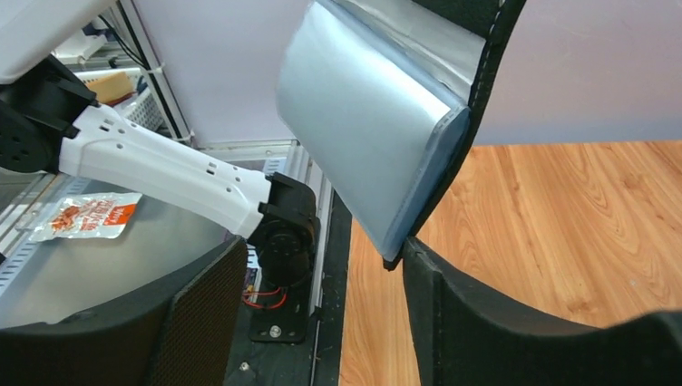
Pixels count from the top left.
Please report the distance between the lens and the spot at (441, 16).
about 10.5 centimeters

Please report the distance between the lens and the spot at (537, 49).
about 60.2 centimeters

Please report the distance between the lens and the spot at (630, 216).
about 54.9 centimeters

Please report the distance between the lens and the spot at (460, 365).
about 8.0 centimeters

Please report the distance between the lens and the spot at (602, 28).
about 57.5 centimeters

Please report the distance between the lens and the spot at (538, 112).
about 67.2 centimeters

